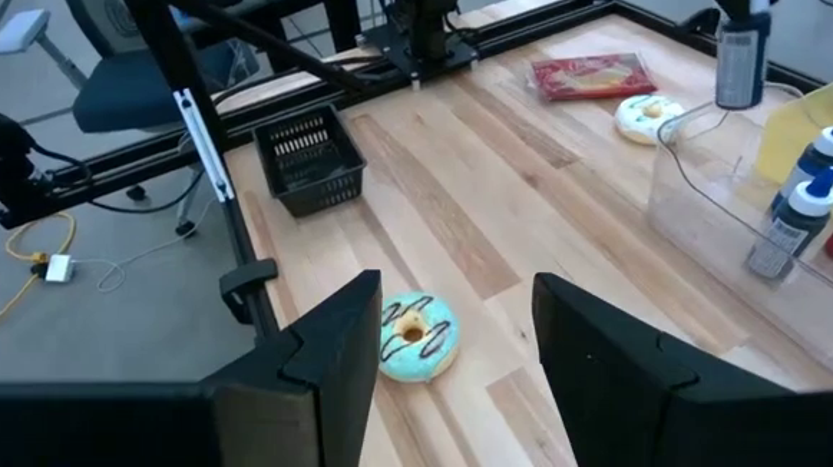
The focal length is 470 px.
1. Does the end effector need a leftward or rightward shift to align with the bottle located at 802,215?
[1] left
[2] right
[2]
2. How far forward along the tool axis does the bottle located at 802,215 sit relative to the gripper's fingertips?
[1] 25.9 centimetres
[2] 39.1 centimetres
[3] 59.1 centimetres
[1]
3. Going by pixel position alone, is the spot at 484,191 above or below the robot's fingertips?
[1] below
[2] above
[2]
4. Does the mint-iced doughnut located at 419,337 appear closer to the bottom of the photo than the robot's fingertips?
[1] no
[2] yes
[2]
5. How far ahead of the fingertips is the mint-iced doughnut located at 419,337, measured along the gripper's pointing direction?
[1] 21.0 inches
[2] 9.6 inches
[2]
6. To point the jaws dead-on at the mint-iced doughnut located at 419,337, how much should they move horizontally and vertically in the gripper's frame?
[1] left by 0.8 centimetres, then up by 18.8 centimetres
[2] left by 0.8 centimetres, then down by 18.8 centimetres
[2]
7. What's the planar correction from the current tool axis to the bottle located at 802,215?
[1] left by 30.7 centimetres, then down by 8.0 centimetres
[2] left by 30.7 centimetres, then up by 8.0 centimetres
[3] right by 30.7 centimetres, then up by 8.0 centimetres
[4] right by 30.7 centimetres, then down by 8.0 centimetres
[4]
